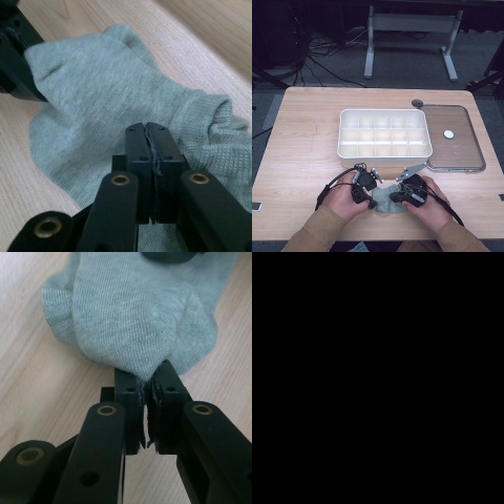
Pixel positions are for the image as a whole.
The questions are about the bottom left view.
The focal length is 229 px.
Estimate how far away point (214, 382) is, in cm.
12.9
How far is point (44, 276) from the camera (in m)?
0.10
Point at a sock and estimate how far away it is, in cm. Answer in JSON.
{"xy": [132, 310], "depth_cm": 7.9}
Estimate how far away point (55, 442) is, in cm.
10.7
